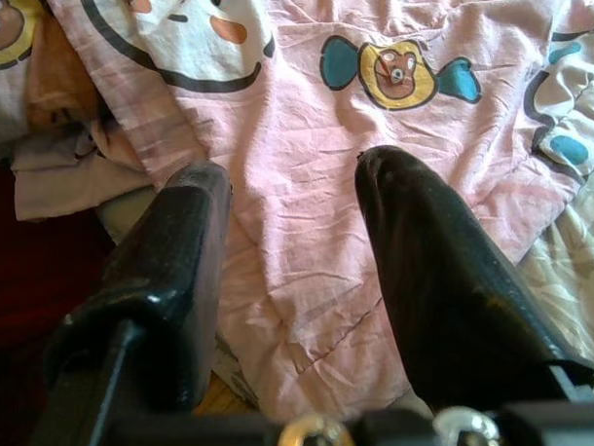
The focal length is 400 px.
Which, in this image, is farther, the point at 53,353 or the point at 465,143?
the point at 465,143

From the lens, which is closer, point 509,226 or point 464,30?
point 509,226

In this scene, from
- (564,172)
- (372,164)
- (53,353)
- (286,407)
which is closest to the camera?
(53,353)

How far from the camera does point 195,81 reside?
295 millimetres

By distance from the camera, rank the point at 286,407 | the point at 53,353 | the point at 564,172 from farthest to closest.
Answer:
the point at 564,172, the point at 286,407, the point at 53,353

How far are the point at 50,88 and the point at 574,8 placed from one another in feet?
1.57

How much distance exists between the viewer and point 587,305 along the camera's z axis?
25.6cm

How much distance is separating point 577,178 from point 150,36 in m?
0.34

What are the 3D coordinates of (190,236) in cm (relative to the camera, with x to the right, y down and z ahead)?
(-1.8, 0.2, 6.3)

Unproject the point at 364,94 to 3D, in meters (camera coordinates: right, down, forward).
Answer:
(0.057, -0.110, 0.332)

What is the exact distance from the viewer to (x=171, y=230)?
64mm

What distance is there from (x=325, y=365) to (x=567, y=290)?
0.17 metres

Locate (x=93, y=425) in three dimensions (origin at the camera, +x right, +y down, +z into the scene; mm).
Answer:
(-28, 28, 52)

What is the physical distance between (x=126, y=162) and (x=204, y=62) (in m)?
0.10

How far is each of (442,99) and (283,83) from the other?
0.449ft

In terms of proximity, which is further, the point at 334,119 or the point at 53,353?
the point at 334,119

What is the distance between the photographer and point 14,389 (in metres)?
0.75

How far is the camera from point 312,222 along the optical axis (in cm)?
27.6

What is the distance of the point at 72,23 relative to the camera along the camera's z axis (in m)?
0.29

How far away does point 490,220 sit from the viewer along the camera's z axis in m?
0.27

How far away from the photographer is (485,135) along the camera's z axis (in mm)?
313

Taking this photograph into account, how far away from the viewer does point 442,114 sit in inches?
12.81

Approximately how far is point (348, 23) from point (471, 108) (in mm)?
140
